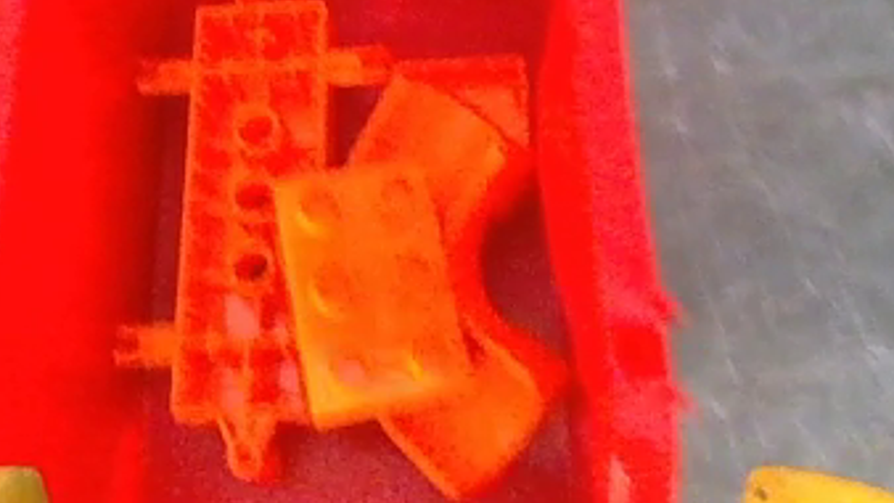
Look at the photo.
The orange lego at pixel column 384, row 348 less wide than 1.4 cm?
No.
Estimate how far from the lens the orange lego at pixel column 384, row 348 is. A rough figure will do.
Estimated at 20 cm.
What's the biggest dimension of the orange lego at pixel column 384, row 348? A rough figure will do.
Around 5 cm, longest side.
